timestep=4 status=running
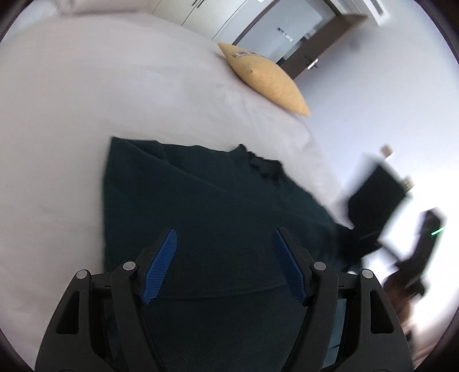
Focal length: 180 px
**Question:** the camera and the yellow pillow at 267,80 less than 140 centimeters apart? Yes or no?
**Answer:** Yes

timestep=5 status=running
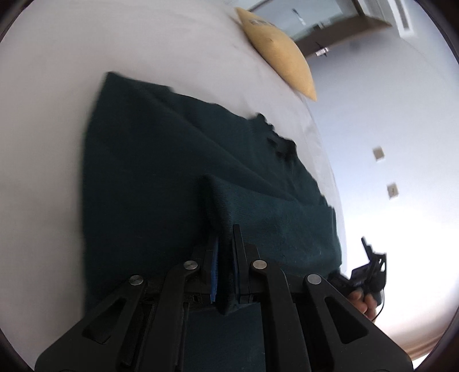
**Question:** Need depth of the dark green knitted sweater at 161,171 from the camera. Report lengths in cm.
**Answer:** 12.4 centimeters

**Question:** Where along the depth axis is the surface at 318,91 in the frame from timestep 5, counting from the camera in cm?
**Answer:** 176.7 centimeters

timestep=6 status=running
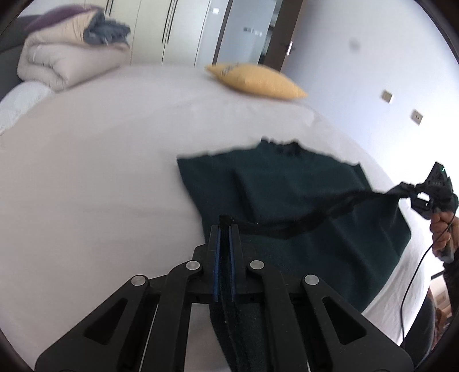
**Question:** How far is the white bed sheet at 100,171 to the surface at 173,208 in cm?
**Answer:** 14.3 centimeters

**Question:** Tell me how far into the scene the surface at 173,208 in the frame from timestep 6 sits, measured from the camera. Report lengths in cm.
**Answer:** 22.9 centimeters

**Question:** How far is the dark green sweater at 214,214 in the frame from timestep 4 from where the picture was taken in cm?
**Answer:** 22.7 centimeters

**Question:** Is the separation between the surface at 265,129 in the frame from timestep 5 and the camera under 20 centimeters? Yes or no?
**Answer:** No

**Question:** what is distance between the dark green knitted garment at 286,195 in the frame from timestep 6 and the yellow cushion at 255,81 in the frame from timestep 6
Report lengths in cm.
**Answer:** 58.4 centimeters

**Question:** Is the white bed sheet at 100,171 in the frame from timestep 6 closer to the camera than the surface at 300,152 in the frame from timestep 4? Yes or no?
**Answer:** Yes

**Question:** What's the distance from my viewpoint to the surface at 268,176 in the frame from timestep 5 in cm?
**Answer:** 23.4 centimeters

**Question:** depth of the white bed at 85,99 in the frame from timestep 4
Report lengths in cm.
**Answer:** 19.8 centimeters

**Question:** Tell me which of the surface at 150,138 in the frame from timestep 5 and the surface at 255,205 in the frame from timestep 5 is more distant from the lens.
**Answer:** The surface at 255,205 in the frame from timestep 5

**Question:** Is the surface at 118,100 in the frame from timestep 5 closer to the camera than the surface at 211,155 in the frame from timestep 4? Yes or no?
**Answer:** Yes

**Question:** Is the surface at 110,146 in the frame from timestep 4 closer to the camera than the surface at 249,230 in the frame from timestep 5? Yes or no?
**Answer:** No

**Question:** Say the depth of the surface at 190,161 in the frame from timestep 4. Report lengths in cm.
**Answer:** 25.5 centimeters

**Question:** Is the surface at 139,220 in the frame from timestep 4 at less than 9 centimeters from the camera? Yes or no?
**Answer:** No

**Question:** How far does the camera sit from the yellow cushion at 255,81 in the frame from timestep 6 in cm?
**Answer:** 64.5 centimeters

